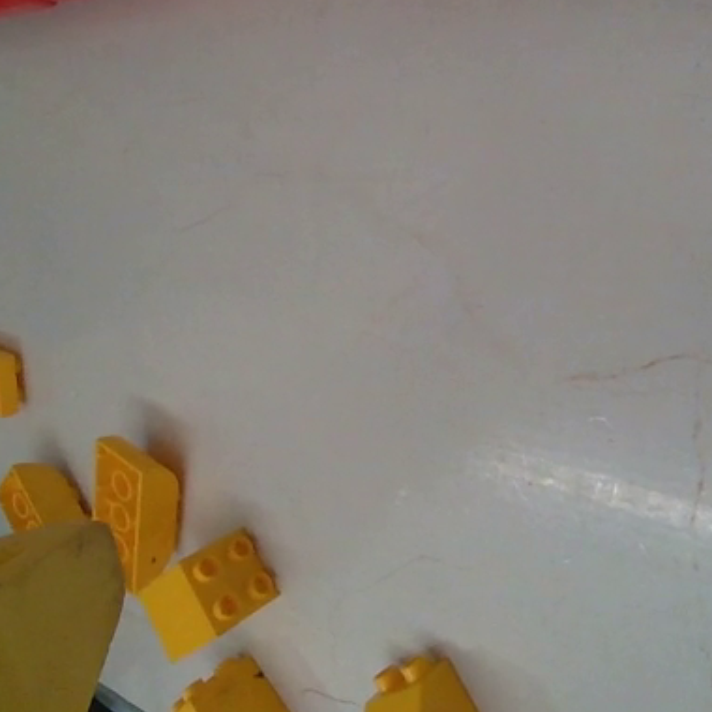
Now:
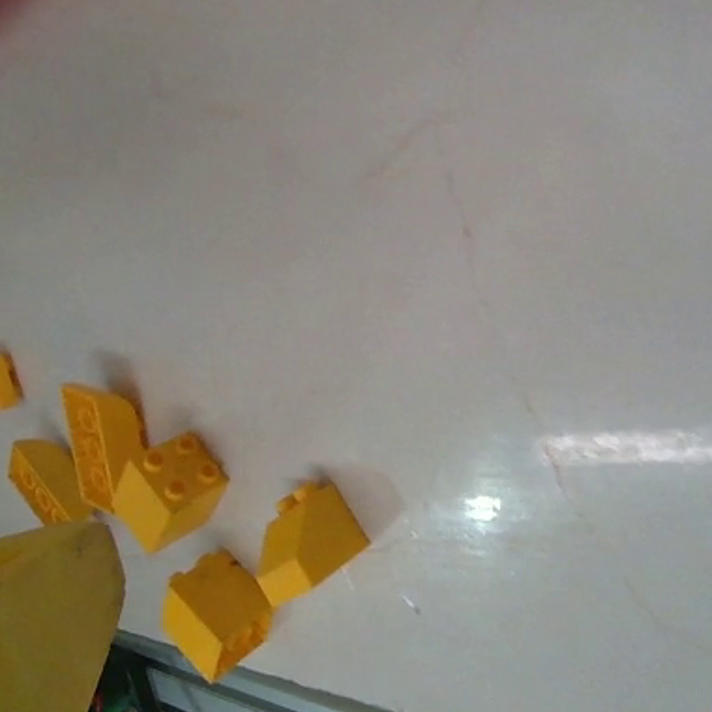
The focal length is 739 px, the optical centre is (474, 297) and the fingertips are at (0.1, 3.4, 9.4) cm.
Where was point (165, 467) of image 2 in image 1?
[217, 578]
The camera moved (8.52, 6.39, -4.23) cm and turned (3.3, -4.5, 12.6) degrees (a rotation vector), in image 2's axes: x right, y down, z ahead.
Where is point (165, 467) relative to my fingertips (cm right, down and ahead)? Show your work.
Same point in image 1: (217, 578)
Lens distortion: small
With the camera's turn undone = (217, 578) rotated by (-3.3, 4.5, -12.6) degrees = (346, 665)
Disparity in y = 665 - 467 = 198 px
Pixels from centre = 665 - 297 = 368 px
Depth = (focal length * move down - pixels from centre * move ahead) / disparity = (739 * 6.39 - 368 * (-4.23)) / 198 = (4722.21 - (-1556.64)) / 198 = 6278.85 / 198 = 31.7 cm
Right of the camera = (x - centre x) * depth / focal length = (165 - 474) * 31.7 / 739 = -13.3 cm
Down from the camera = (y - centre y) * depth / focal length = (467 - 297) * 31.7 / 739 = 7.3 cm
Offset = (right, down, depth) - fingertips = (-13.3, 7.3, 31.7) - (0.1, 3.4, 9.4) = (-13.4, 3.9, 22.3) cm
Would closing now pinch that exact spot? no
